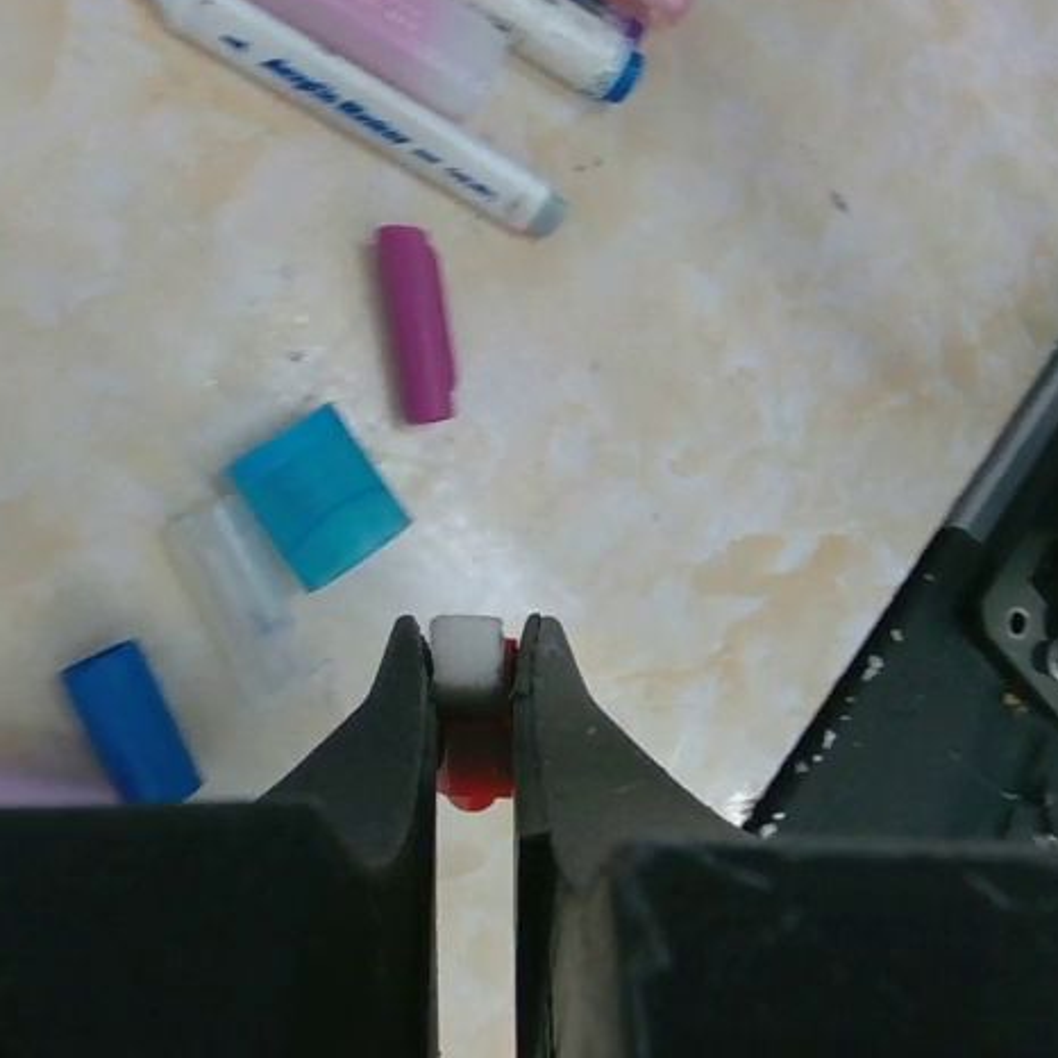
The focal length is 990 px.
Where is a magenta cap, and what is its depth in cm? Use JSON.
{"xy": [409, 262], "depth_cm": 20.9}
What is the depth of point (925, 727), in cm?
26.8
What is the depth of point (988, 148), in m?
0.294
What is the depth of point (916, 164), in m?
0.282
